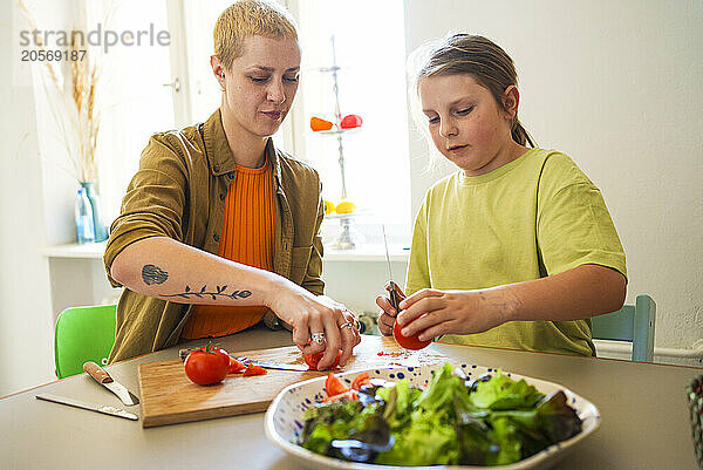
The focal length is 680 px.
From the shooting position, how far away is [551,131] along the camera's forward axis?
212 cm

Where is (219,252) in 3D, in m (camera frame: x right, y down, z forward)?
(-0.32, 0.04, 1.62)

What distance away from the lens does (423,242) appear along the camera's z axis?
5.60 ft

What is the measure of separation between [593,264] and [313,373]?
545 mm

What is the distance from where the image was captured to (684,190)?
1915 millimetres

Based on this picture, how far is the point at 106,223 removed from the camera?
3666 millimetres

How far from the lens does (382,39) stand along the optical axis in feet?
9.23

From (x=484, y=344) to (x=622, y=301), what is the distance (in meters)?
0.32

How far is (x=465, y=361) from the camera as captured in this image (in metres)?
1.17

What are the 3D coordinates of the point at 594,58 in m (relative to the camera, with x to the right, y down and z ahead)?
(0.73, -0.53, 2.03)

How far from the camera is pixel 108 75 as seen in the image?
361 centimetres

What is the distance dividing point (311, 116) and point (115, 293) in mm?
1482

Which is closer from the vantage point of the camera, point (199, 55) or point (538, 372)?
point (538, 372)

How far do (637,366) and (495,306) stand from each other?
0.24 meters

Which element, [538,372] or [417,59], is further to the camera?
[417,59]

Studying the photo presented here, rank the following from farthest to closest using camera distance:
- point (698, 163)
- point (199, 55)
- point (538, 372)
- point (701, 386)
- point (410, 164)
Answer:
1. point (199, 55)
2. point (410, 164)
3. point (698, 163)
4. point (538, 372)
5. point (701, 386)

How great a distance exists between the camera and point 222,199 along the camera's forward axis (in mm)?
1592

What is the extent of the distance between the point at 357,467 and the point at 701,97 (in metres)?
1.68

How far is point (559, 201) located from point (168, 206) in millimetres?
809

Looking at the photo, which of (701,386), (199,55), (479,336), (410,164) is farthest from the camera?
(199,55)

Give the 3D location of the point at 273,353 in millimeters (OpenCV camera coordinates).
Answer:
(-146, 222, 1269)

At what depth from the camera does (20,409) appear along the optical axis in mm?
1046

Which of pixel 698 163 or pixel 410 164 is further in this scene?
pixel 410 164
